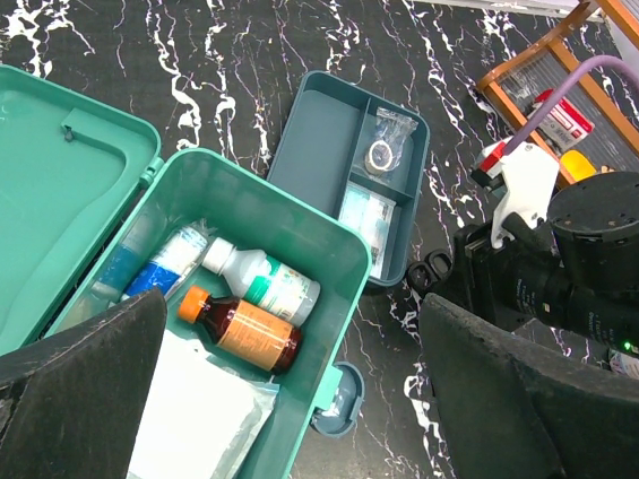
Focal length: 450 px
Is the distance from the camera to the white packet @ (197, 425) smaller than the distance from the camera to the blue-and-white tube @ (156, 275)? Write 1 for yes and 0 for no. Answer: 1
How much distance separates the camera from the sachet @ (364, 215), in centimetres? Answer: 46.8
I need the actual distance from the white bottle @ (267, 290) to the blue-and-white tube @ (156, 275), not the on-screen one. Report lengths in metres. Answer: 0.090
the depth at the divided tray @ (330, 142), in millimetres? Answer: 492
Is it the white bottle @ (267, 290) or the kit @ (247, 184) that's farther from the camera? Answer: white bottle
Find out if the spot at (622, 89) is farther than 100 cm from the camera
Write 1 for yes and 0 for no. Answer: 0
